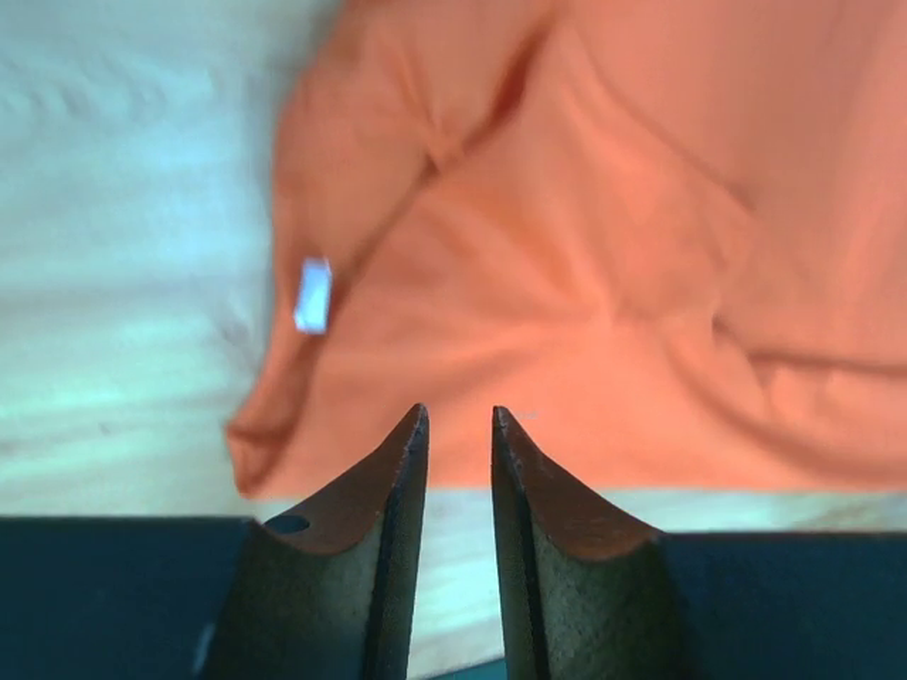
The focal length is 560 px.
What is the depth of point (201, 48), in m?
0.176
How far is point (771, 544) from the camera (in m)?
0.032
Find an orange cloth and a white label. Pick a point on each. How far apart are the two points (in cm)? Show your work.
Orange cloth: pixel (612, 220), depth: about 24.8 cm
White label: pixel (313, 303), depth: about 21.9 cm
Gap across the image: about 13.2 cm
Depth gap = 24.8 - 21.9 = 2.9 cm
Distance = sqrt(gap across the image^2 + depth gap^2) = sqrt(13.2^2 + 2.9^2) = 13.5 cm
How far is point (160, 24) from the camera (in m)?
0.170
